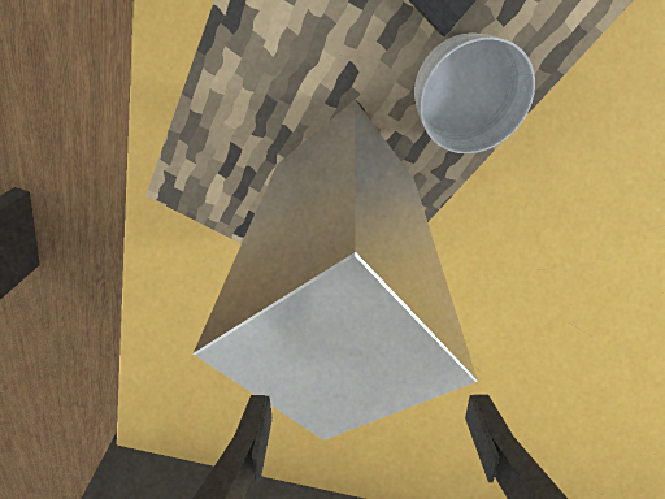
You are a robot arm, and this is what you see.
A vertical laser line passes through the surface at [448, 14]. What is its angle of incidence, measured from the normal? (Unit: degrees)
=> 0°
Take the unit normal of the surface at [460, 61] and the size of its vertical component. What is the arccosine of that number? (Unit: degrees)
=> 0°
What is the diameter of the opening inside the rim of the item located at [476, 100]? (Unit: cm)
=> 7.6 cm
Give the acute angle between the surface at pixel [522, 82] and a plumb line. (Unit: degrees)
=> 1°
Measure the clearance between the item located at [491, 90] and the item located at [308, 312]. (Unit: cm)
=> 3.4 cm
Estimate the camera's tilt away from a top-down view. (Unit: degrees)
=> 35°
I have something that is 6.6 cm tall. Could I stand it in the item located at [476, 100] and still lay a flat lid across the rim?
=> No
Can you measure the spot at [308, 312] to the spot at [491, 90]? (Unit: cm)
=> 25.6 cm
